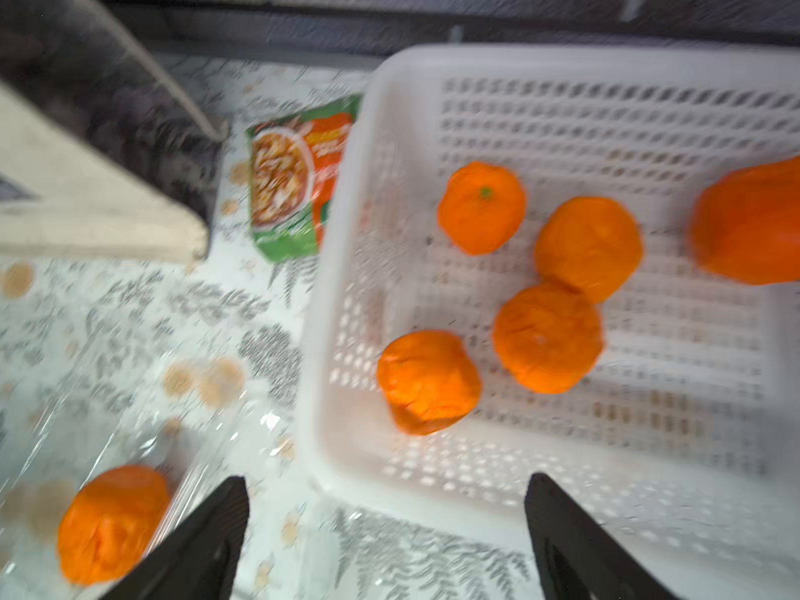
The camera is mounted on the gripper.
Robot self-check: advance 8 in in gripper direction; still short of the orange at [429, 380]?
No.
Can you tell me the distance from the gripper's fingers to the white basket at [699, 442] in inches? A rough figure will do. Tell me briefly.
The distance from the fingertips to the white basket at [699, 442] is 11 in.
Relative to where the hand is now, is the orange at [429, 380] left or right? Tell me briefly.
With the gripper as reference, the orange at [429, 380] sits to the right.
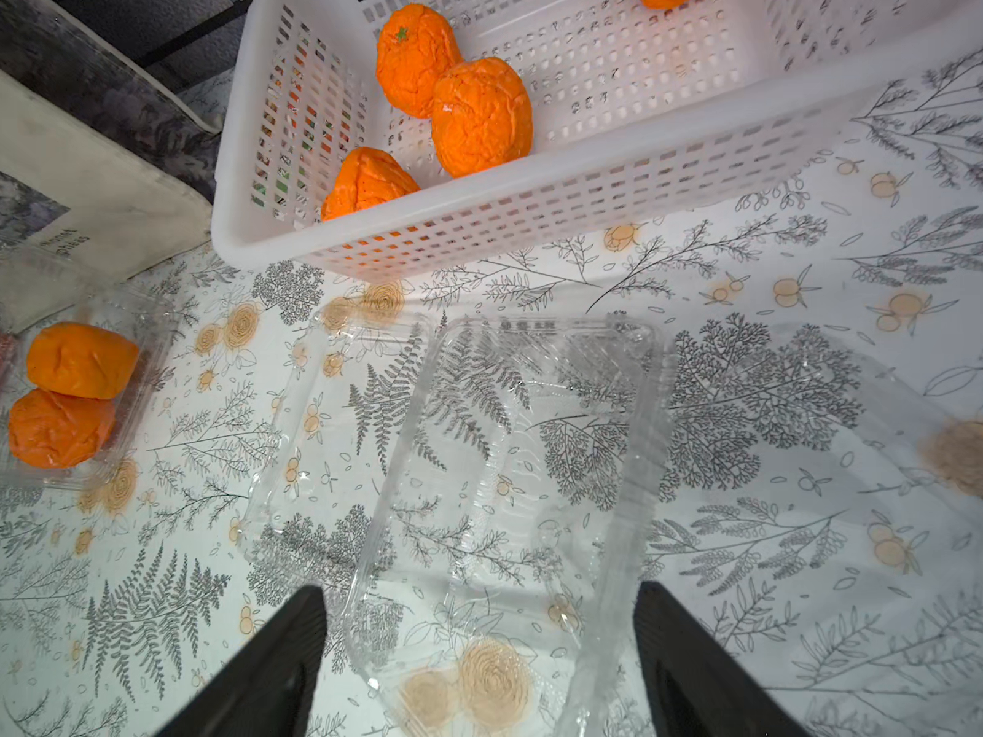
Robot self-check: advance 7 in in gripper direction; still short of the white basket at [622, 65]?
Yes.
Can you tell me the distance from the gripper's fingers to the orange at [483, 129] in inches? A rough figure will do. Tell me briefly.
The distance from the fingertips to the orange at [483, 129] is 10 in.
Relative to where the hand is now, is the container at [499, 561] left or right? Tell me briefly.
With the gripper as reference, the container at [499, 561] sits to the right.
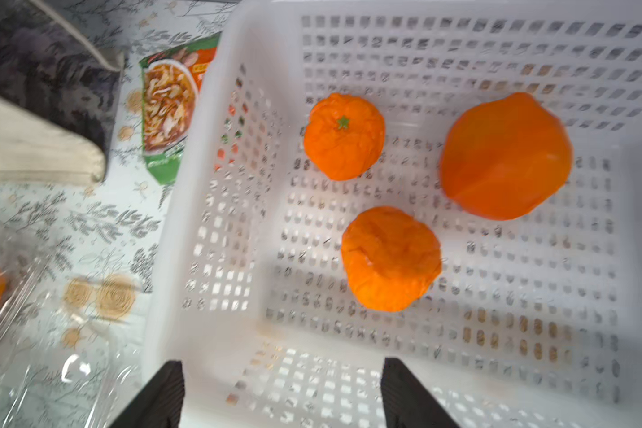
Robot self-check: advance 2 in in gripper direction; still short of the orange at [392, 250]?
Yes.
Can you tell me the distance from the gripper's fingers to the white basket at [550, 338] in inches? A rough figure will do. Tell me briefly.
The distance from the fingertips to the white basket at [550, 338] is 9 in.
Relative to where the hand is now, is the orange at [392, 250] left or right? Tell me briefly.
With the gripper as reference, the orange at [392, 250] sits to the right.
